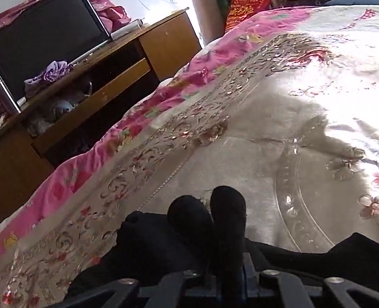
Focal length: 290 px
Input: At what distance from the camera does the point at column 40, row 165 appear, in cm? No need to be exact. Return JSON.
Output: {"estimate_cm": 107}
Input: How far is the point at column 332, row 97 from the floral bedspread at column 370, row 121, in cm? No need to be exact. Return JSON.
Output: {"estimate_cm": 9}
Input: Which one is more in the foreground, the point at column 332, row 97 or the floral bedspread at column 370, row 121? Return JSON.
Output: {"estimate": "floral bedspread at column 370, row 121"}
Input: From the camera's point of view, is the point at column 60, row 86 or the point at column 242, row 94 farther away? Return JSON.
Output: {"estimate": "point at column 60, row 86"}
